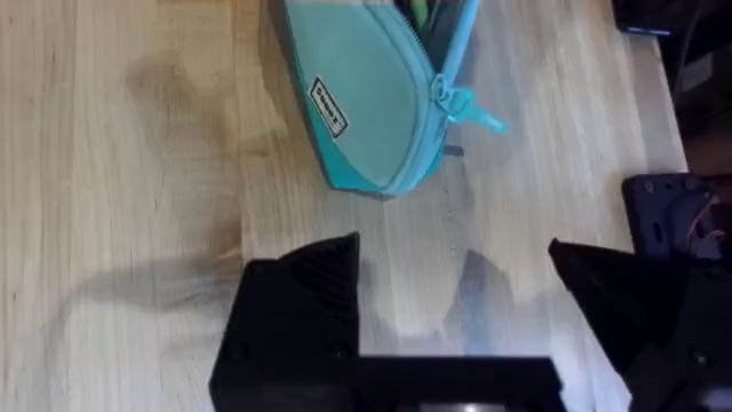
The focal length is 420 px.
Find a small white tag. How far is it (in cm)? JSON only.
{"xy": [332, 115], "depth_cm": 23.8}
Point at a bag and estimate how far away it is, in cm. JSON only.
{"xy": [384, 103], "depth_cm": 21.1}
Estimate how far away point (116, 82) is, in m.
0.251
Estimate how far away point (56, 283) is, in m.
0.230
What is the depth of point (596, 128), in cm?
33.2
